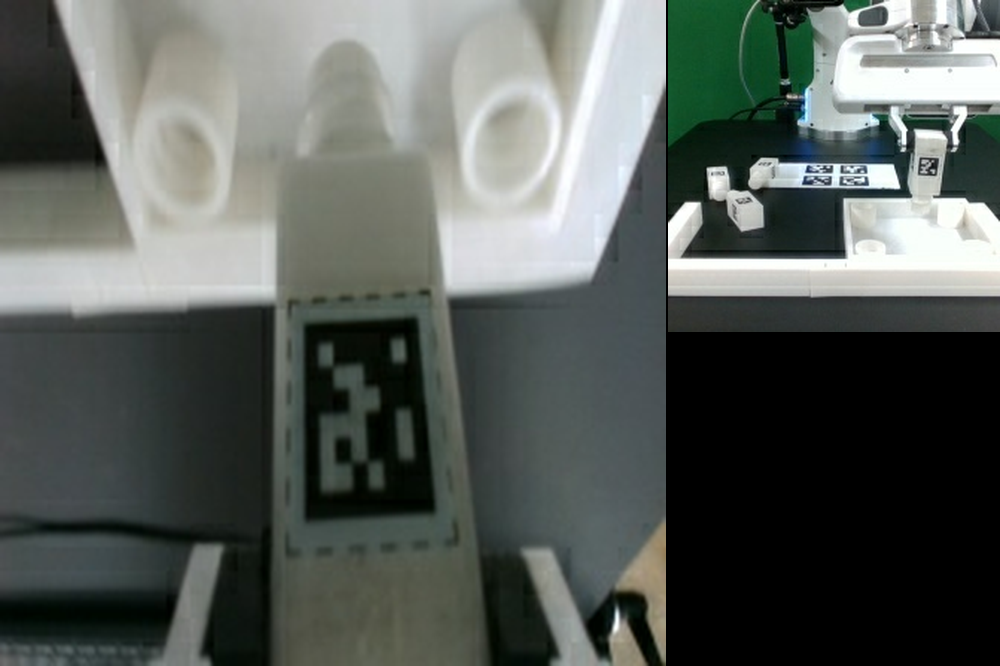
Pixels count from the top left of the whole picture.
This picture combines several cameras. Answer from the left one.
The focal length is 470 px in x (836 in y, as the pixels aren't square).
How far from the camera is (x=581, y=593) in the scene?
1.499ft

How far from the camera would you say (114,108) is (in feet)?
0.51

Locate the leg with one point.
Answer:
[364, 358]

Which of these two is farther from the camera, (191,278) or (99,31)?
(191,278)

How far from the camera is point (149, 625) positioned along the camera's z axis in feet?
1.51

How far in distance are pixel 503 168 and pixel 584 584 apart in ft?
1.21

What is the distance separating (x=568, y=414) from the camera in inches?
11.92

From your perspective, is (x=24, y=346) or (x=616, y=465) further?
(x=616, y=465)

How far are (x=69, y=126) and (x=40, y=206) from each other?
0.89 inches

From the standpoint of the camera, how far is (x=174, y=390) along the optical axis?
0.931 feet

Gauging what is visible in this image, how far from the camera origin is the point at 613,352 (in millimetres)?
271

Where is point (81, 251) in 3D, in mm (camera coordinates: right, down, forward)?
(-102, -17, 189)

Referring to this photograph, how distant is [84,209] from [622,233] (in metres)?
0.24

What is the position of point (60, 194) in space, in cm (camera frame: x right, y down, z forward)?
(-11.6, -3.1, 19.8)

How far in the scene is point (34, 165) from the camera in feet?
0.67

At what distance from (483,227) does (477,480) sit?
0.19 metres

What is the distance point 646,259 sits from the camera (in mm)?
235

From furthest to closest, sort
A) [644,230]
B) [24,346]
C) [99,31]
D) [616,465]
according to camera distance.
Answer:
[616,465] > [24,346] > [644,230] > [99,31]
